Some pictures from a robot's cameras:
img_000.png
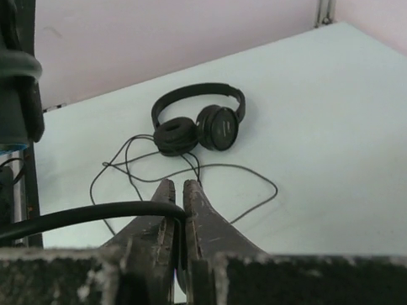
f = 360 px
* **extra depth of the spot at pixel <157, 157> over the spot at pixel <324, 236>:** 12 cm
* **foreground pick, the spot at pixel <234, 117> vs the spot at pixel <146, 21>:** The spot at pixel <234, 117>
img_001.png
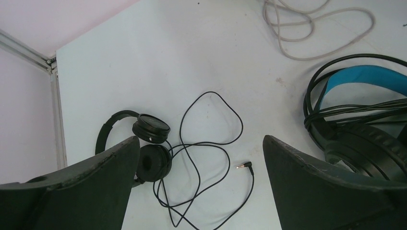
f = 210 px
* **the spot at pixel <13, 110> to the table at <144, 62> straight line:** 33 cm
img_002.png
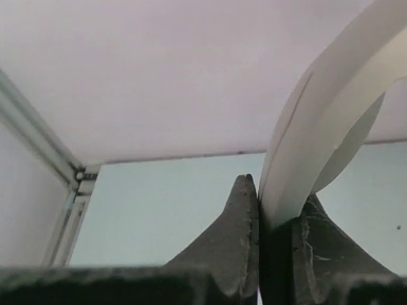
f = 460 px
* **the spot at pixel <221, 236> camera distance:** 9 cm
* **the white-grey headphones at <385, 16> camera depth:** 9 cm
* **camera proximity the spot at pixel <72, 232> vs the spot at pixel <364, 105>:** The spot at pixel <364, 105>
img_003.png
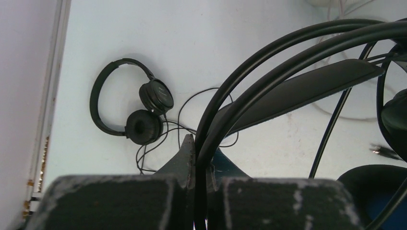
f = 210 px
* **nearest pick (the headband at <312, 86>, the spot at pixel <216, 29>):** The headband at <312, 86>
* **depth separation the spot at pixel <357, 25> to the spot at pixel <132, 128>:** 30 cm
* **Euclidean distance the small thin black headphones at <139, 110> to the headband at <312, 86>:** 35 cm
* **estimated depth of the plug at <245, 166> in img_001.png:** 36 cm
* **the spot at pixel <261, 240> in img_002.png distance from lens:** 11 cm
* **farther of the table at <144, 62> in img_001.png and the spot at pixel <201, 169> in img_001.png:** The table at <144, 62> in img_001.png
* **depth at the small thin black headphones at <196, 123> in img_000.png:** 54 cm
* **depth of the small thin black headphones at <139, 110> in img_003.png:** 40 cm
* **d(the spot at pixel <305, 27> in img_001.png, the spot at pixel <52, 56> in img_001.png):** 72 cm
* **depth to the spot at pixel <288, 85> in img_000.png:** 67 cm
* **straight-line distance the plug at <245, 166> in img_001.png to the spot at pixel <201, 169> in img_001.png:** 8 cm
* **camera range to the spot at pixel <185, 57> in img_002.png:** 57 cm
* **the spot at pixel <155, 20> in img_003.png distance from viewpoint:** 46 cm
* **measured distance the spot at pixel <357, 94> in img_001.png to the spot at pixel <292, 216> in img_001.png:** 34 cm
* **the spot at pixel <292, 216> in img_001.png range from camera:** 10 cm
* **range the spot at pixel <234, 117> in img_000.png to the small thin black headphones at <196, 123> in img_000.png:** 6 cm
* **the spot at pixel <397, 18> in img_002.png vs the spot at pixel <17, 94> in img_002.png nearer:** The spot at pixel <397, 18> in img_002.png
